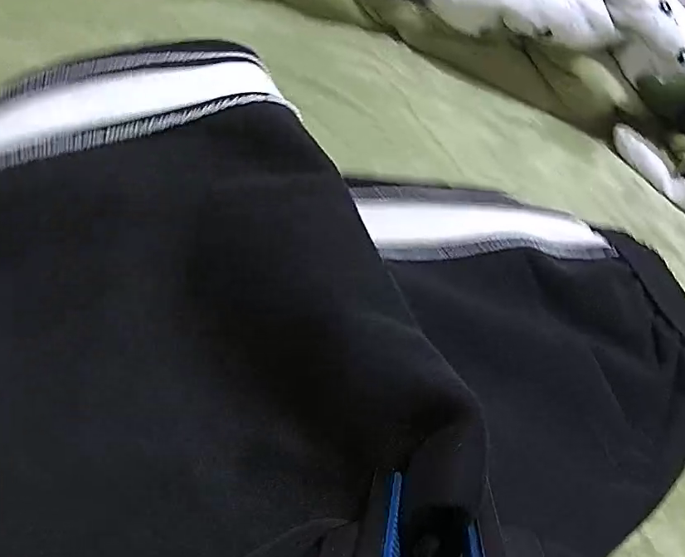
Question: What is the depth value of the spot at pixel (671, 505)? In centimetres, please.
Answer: 23.7 cm

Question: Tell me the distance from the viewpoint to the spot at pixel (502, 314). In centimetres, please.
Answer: 27.5 cm

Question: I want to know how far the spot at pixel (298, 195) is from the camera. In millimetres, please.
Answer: 184 mm

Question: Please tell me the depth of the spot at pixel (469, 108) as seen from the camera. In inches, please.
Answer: 23.0 in

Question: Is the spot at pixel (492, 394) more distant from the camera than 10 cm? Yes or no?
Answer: yes

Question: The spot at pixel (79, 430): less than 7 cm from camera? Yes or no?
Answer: no

